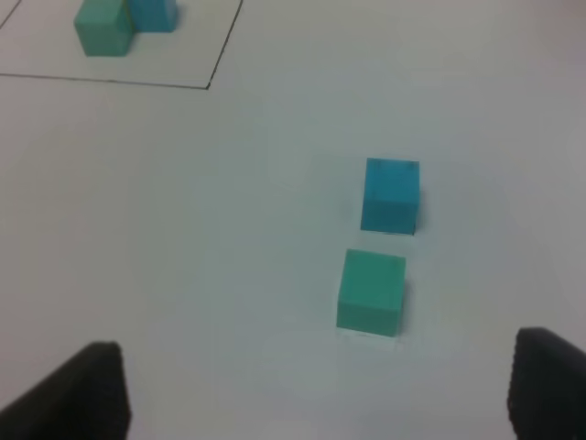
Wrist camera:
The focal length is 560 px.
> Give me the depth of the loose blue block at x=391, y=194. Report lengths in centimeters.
Roughly 40.4 centimetres.
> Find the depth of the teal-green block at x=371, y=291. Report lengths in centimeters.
Roughly 35.9 centimetres.
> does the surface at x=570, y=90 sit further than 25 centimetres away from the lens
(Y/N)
Y.
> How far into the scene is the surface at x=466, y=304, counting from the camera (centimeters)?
Roughly 39.4 centimetres.
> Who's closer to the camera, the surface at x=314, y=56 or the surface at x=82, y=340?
The surface at x=82, y=340.
